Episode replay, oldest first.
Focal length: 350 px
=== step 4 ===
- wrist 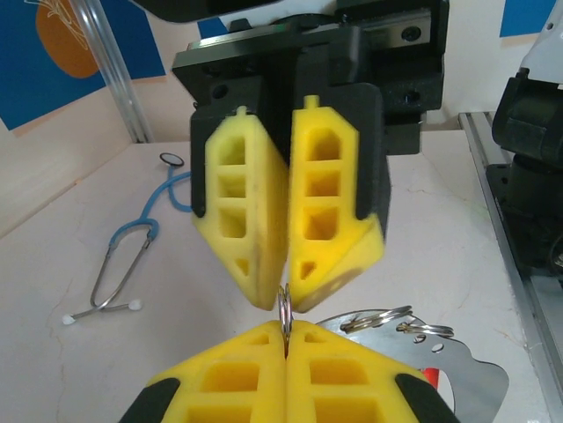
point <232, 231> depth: 11.6 centimeters
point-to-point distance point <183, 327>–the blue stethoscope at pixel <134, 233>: 21.0 centimeters
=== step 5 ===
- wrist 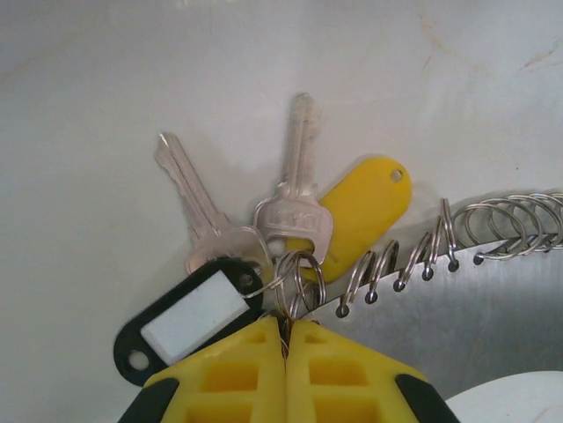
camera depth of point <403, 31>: 11.5 centimeters
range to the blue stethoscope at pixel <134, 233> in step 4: 49.5 centimeters
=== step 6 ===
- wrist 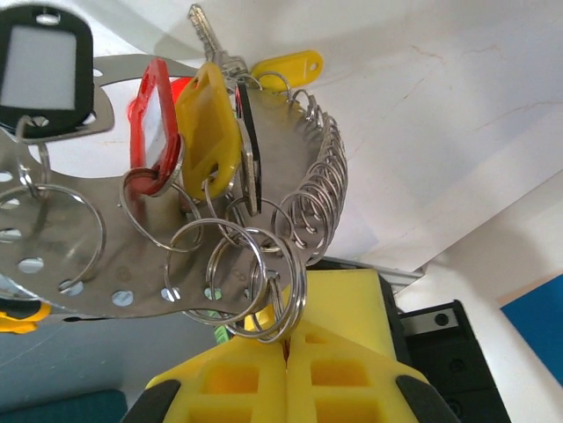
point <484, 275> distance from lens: 66.1 centimeters
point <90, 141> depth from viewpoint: 19.5 centimeters
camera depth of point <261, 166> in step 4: 11.3 centimeters
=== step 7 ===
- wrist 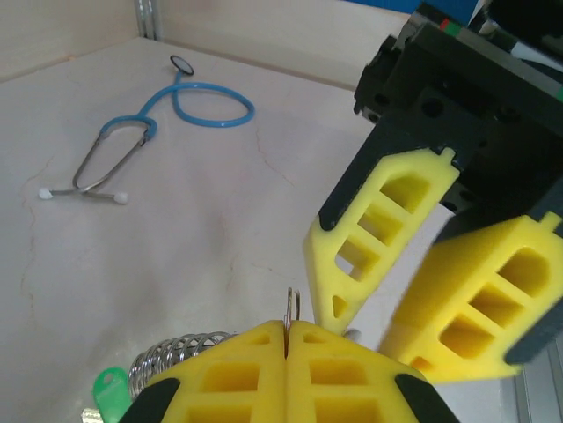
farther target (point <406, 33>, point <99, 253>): point <99, 253>
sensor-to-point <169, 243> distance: 31.8 centimeters
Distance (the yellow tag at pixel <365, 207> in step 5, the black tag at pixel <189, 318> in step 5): 6.5 centimeters
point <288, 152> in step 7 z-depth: 45.5 centimeters
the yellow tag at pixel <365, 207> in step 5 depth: 11.3 centimeters
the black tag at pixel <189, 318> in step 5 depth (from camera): 10.3 centimeters
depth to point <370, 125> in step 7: 53.6 centimeters
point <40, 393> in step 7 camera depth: 21.6 centimeters
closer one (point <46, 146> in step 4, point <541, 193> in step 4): point <541, 193> in step 4
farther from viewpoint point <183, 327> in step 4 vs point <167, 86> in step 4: point <167, 86> in step 4
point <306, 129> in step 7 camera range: 50.5 centimeters
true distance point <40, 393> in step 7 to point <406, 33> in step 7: 27.9 centimeters
